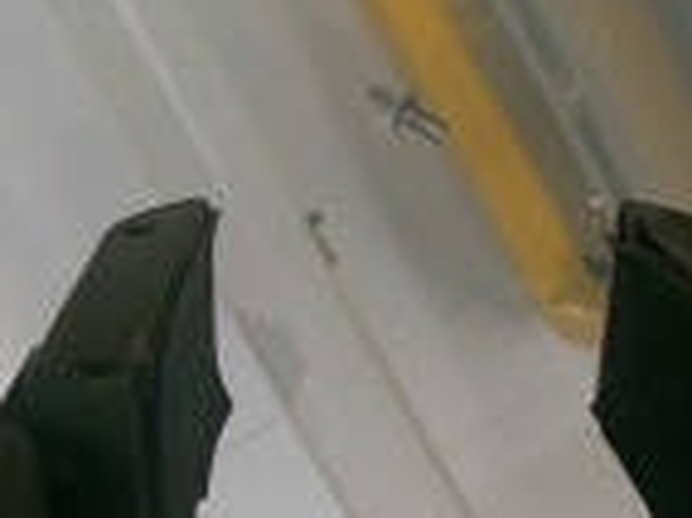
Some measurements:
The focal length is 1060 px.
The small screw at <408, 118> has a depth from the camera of 32.2 centimetres.
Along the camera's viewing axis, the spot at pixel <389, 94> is 32.1 centimetres out.
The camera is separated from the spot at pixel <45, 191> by 30.2 centimetres.
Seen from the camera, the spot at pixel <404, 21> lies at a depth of 30.0 centimetres.
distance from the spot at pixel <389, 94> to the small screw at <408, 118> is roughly 0.9 centimetres
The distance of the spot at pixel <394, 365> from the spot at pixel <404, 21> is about 10.4 centimetres.
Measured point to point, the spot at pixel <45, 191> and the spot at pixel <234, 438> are 9.2 centimetres apart.
